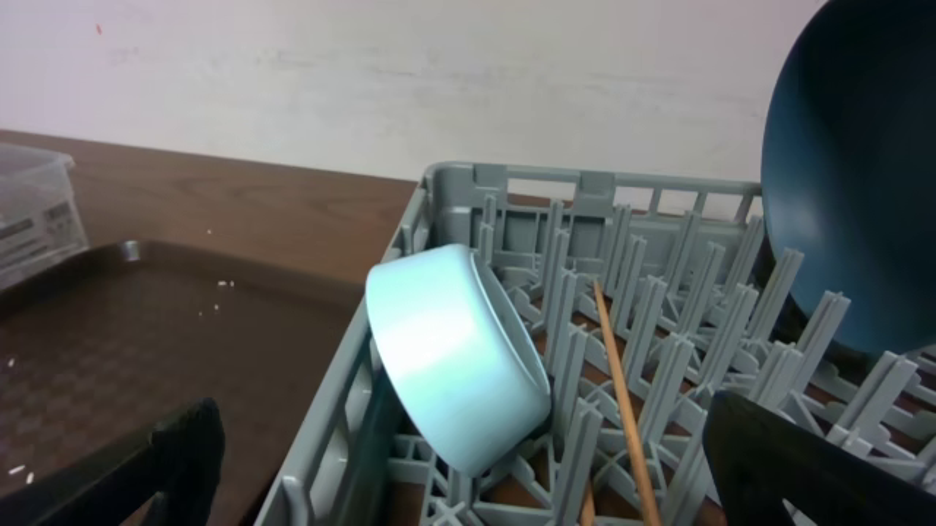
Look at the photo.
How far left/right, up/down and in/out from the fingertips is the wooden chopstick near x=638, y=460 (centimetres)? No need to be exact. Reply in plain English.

Estimate: 10 centimeters right, 14 centimeters down and 12 centimeters forward.

